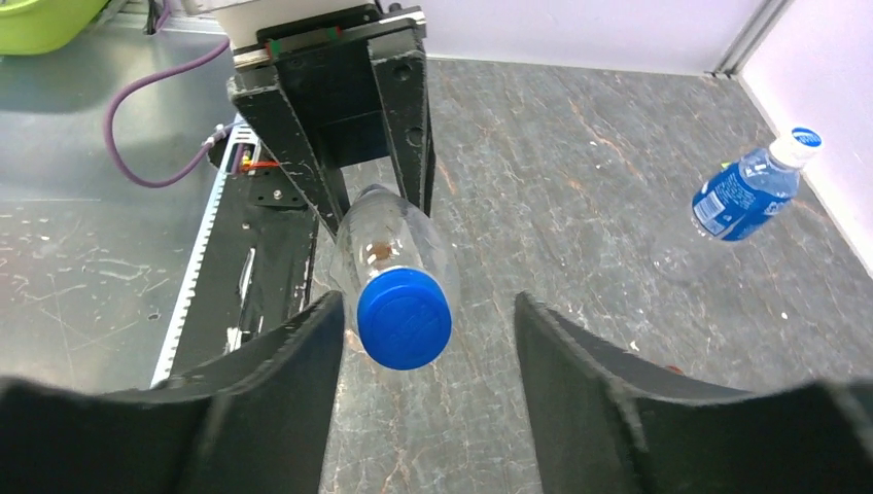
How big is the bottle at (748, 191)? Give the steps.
Real span ≈ 21.4 cm
Endpoints: (654, 267), (818, 136)
Span in the image = √((818 - 654)² + (267 - 136)²) = 210 px
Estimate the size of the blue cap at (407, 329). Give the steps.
Real span ≈ 3.2 cm
Endpoints: (391, 271), (417, 366)
Span in the image = √((417 - 391)² + (366 - 271)²) = 98 px
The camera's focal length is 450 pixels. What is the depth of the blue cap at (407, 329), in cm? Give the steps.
Distance = focal length · real span / span in the image = 450 · 3.2 / 98 = 14.7 cm
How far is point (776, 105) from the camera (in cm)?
74.0
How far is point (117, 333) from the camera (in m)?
0.43
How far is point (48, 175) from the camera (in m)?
0.52
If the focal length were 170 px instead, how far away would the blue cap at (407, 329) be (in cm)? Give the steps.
Distance = focal length · real span / span in the image = 170 · 3.2 / 98 = 5.6 cm
